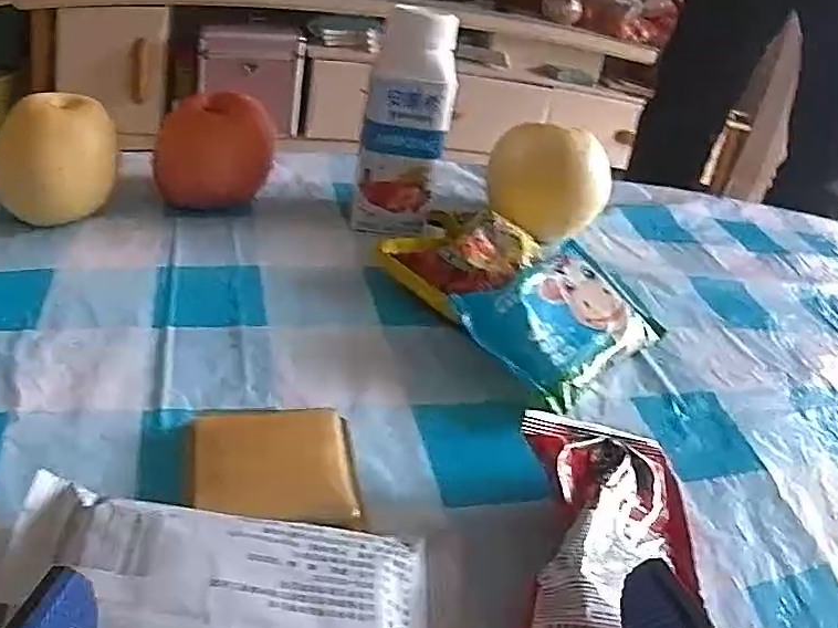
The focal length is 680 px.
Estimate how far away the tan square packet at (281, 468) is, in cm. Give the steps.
Physical span ≈ 6.0 cm
Edge pixels: (186, 468), (354, 468)
Apparent span = 354 − 186 = 168 px
Distance from the camera = focal length × physical span ÷ apparent span = 680 × 6.0 ÷ 168 = 24.3 cm
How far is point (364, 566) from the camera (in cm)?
20.1
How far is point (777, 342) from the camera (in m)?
0.38
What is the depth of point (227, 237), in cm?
37.9
